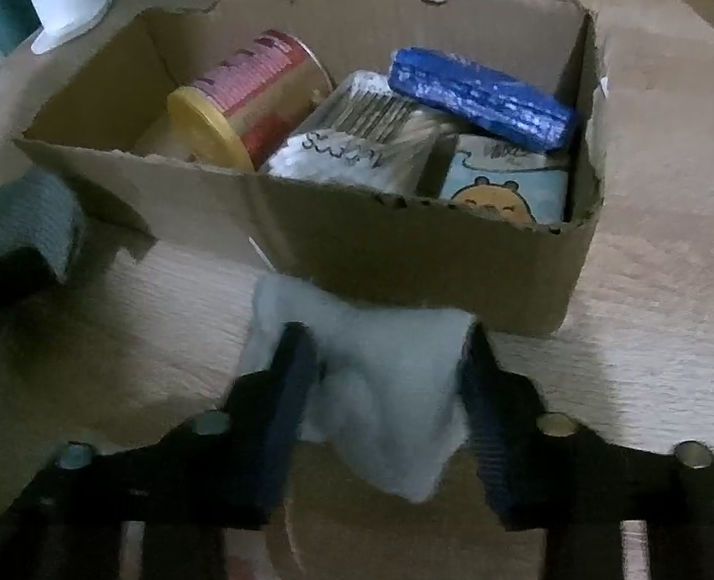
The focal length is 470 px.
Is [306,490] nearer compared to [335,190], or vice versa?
[335,190]

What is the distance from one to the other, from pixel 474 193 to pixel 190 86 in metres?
0.130

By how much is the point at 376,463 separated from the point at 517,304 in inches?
2.52

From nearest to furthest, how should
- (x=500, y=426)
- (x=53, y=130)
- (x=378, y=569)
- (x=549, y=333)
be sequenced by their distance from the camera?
1. (x=500, y=426)
2. (x=378, y=569)
3. (x=549, y=333)
4. (x=53, y=130)

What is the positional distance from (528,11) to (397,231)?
12.4 centimetres

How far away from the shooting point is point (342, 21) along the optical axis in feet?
0.665

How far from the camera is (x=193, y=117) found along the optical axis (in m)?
0.185

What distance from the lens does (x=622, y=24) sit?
0.248 m

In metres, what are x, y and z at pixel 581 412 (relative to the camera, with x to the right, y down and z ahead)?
(0.074, 0.044, 0.144)

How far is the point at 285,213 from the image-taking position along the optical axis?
0.138 meters

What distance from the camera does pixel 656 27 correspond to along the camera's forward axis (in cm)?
24.2

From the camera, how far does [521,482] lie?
0.069 metres

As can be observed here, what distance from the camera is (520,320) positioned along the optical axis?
0.498ft

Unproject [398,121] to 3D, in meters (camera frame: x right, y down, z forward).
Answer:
(0.016, -0.067, 0.179)

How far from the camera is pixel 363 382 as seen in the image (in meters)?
0.117

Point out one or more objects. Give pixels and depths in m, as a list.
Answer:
- white sock (388, 399): 0.113 m
- open cardboard box (428, 245): 0.128 m
- blue packet (481, 95): 0.155 m
- yellow lid (209, 129): 0.181 m

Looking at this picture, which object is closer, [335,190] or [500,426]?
[500,426]

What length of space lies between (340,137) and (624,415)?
0.490 ft
